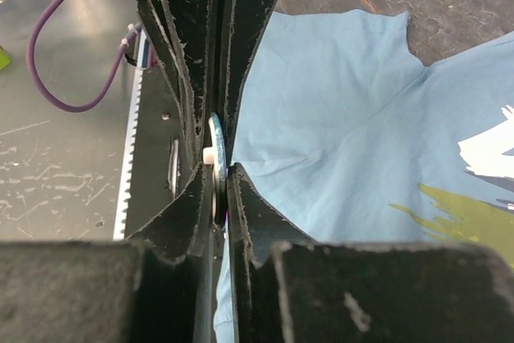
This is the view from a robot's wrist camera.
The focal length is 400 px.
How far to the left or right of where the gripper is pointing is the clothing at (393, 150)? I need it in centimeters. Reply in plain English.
The horizontal offset in the image from the tool tip to the clothing at (393, 150) is 14.6cm right.
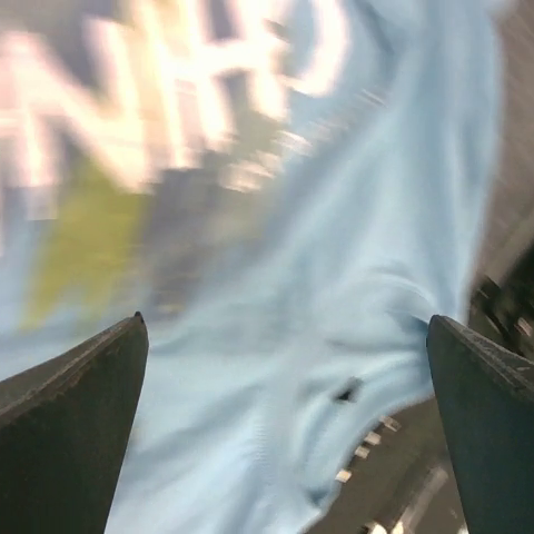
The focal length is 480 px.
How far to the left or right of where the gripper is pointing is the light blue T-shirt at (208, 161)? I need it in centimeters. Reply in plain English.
The horizontal offset in the image from the tool tip to the light blue T-shirt at (208, 161) is 5.1cm left.
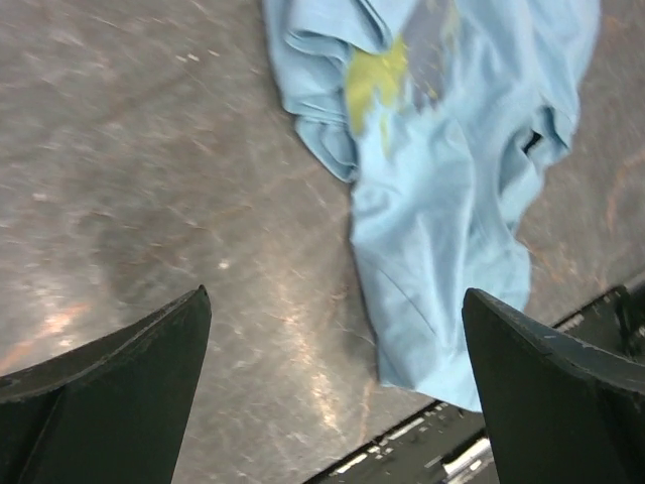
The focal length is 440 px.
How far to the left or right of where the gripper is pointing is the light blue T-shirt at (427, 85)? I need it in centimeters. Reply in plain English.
The horizontal offset in the image from the tool tip to the light blue T-shirt at (427, 85) is 6.7cm right.
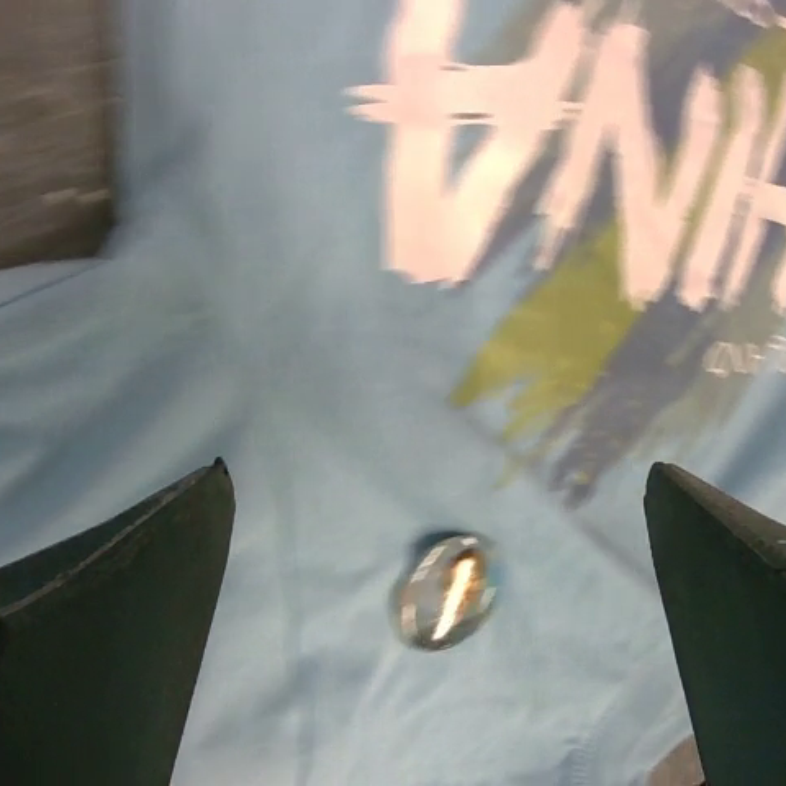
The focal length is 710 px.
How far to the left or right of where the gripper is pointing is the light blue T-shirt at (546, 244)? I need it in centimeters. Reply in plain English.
The horizontal offset in the image from the tool tip to the light blue T-shirt at (546, 244) is 3.8cm right.
